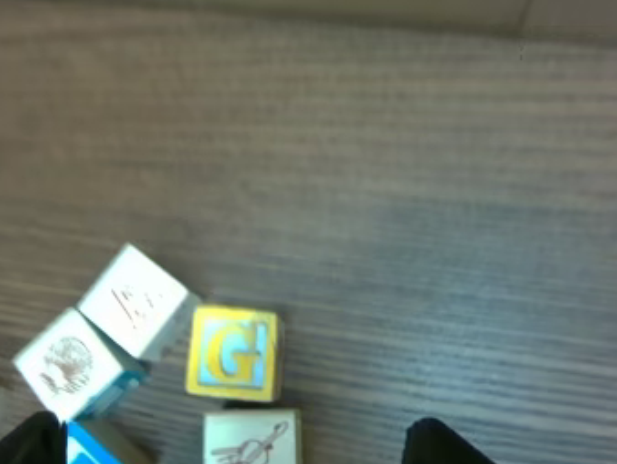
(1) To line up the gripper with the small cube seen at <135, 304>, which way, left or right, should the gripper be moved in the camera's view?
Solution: Left
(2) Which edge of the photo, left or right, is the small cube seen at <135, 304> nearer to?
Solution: Left
